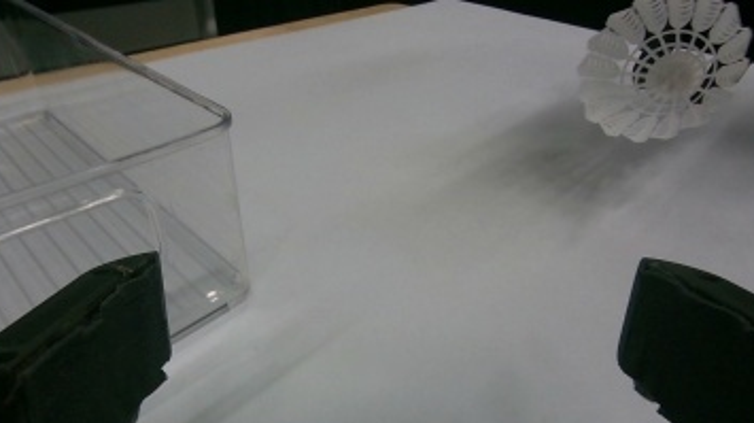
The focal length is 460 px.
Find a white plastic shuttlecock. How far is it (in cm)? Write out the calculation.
Location: (663, 64)
Edges: (578, 71), (744, 71)
Apparent size = 744 − 578 = 166 px
Actual size ≈ 7.7 cm
Depth = focal length × actual size ÷ apparent size = 460 × 7.7 ÷ 166 = 21.3 cm
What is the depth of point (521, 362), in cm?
17.6
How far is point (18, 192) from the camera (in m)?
0.111
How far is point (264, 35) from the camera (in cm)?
55.1
